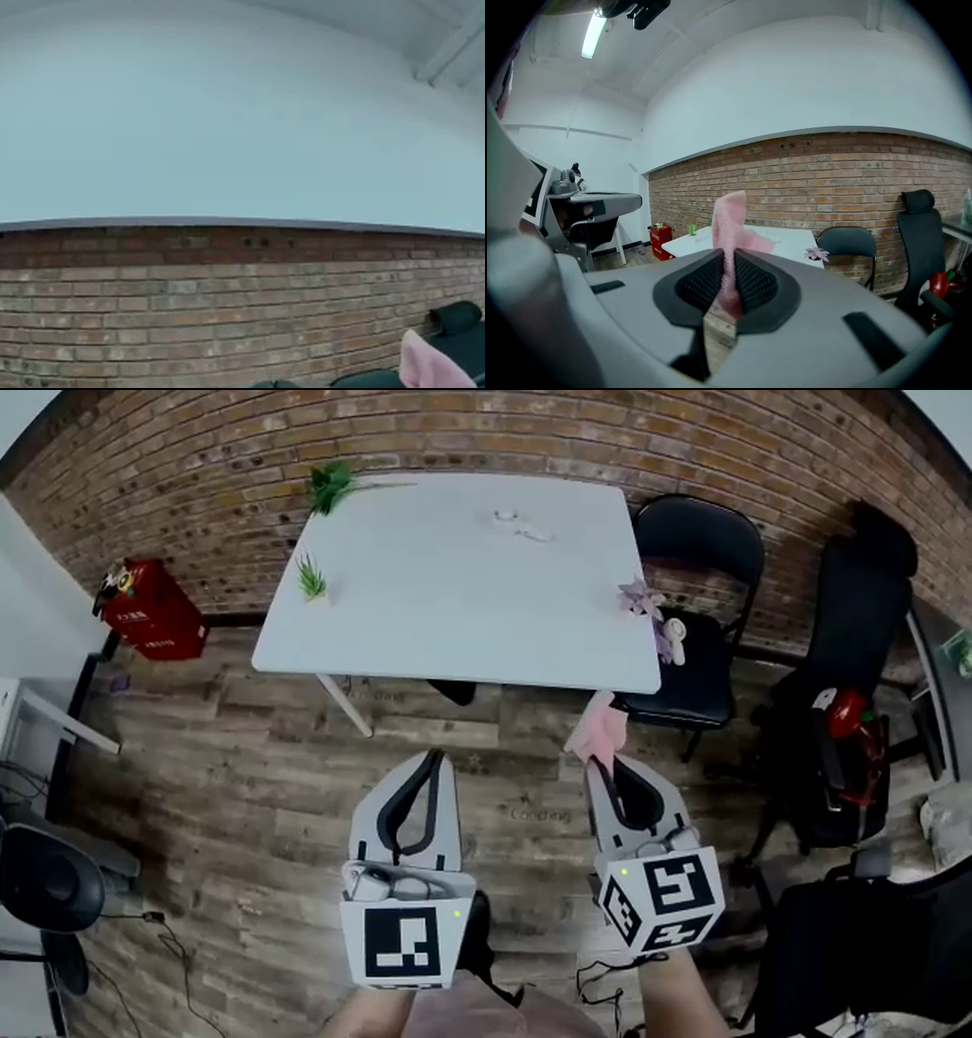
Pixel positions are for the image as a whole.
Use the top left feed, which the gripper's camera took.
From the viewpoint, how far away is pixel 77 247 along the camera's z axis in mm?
876

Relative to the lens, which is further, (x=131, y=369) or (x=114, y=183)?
(x=114, y=183)

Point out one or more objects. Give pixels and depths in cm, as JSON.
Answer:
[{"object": "cloth", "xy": [432, 370], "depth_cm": 11.5}]

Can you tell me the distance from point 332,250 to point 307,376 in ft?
1.822

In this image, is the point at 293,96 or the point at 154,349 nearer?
the point at 154,349

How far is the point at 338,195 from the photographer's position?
3.311ft

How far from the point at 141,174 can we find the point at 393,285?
121.7cm

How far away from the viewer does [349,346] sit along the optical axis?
0.816m

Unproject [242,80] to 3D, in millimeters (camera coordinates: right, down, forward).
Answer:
(-7, -581, 1256)

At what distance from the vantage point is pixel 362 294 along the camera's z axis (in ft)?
3.096

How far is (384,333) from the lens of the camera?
86.1 centimetres

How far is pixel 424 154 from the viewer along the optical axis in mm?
1292

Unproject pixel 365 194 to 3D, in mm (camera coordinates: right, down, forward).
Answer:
(558, -20, 1046)

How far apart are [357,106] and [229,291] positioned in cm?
123.7

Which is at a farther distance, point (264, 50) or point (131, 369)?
point (264, 50)

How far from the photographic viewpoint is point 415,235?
115.8 centimetres

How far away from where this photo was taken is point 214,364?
28.71 inches

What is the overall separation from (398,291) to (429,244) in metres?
0.407
